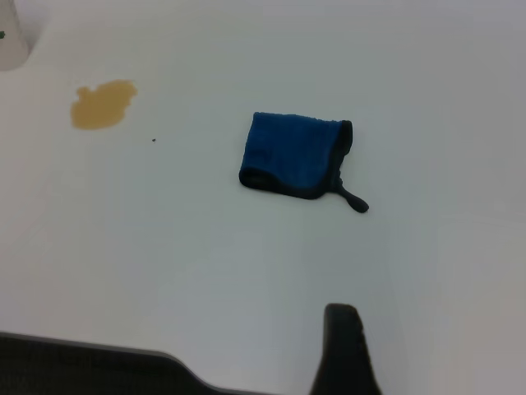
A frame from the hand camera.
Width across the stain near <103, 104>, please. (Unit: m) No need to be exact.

0.08 meters

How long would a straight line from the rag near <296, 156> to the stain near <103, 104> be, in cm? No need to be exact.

25 centimeters

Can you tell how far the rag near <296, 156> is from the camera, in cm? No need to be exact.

56 centimeters

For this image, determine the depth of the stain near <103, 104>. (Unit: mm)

614 millimeters

